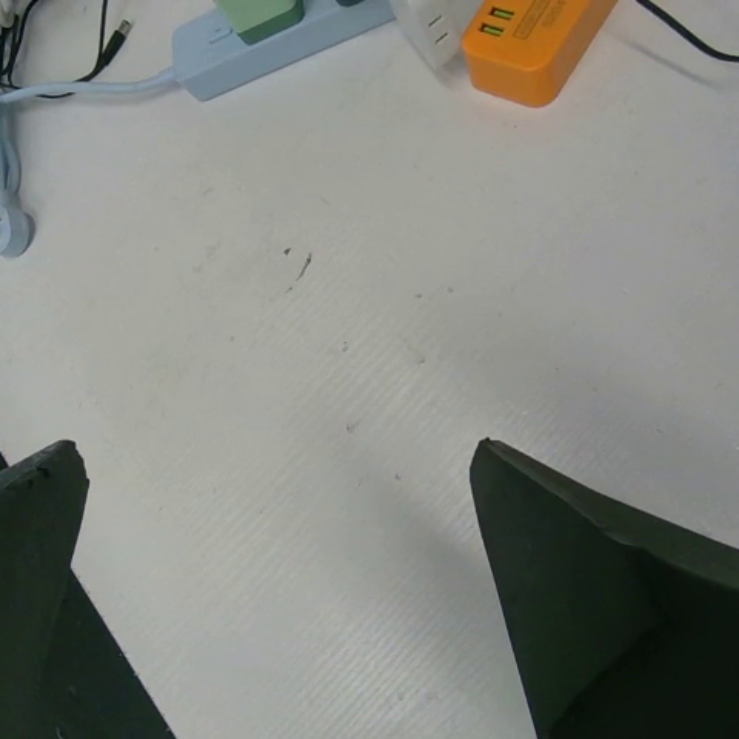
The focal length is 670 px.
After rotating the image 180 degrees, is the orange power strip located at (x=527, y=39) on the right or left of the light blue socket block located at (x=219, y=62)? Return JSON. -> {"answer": "left"}
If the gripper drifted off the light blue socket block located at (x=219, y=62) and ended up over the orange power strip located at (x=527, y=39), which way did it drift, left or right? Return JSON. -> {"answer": "right"}
